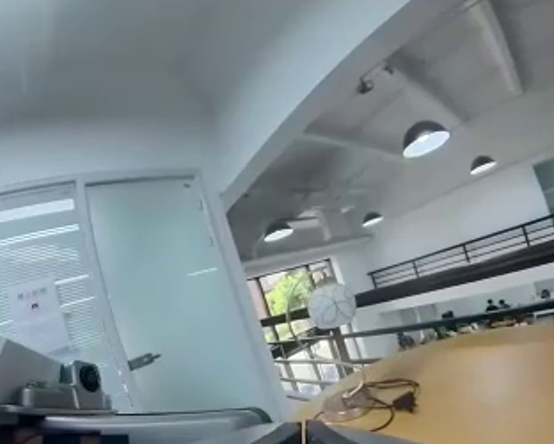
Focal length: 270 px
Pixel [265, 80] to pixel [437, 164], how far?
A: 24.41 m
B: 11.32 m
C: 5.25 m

C

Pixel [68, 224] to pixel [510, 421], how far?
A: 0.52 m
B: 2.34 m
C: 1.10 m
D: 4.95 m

B

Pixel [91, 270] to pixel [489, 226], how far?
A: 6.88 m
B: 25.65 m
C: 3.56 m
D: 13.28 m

A

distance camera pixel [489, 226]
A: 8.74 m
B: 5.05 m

B

